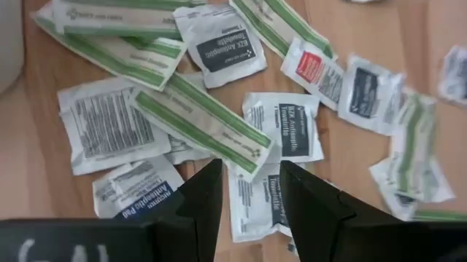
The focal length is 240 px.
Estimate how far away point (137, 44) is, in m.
0.143
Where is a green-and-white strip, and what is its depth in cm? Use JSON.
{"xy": [279, 25], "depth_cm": 16.6}
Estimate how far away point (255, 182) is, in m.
0.154
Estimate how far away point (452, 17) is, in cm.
20.3
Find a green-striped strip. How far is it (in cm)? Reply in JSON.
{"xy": [187, 128], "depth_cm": 14.5}
